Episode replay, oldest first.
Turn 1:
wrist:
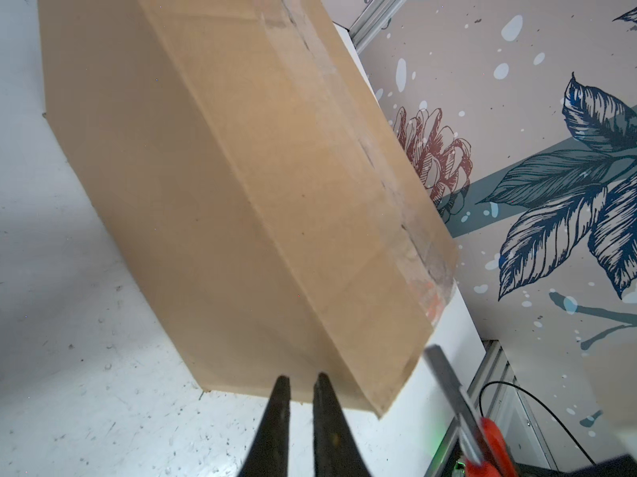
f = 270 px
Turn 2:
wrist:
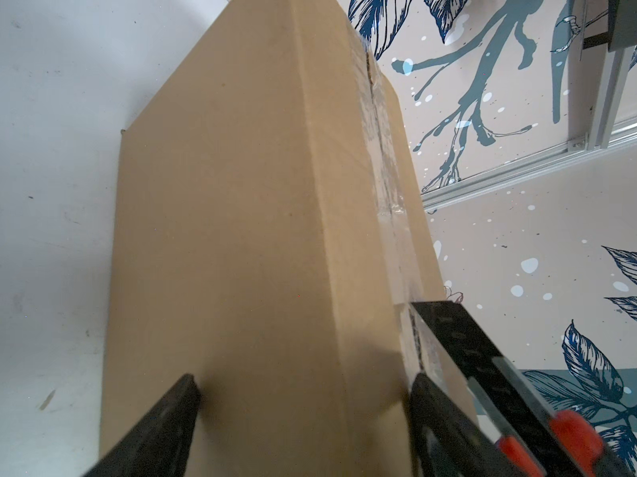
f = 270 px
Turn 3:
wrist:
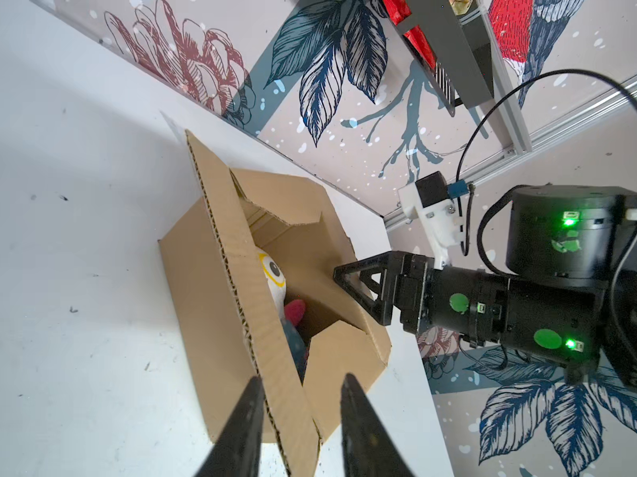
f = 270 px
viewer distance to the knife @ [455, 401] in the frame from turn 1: 12.8 centimeters
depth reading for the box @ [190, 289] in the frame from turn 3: 29.7 centimeters
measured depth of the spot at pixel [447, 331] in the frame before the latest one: 11.4 centimeters
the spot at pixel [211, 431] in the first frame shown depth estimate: 19.8 centimeters
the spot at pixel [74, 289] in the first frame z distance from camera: 16.9 centimeters
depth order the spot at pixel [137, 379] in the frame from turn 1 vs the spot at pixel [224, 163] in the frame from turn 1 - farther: The spot at pixel [137, 379] in the frame from turn 1
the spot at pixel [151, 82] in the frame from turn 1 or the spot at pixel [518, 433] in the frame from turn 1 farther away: The spot at pixel [518, 433] in the frame from turn 1
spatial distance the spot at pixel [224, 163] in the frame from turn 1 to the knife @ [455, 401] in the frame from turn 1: 13.7 centimeters
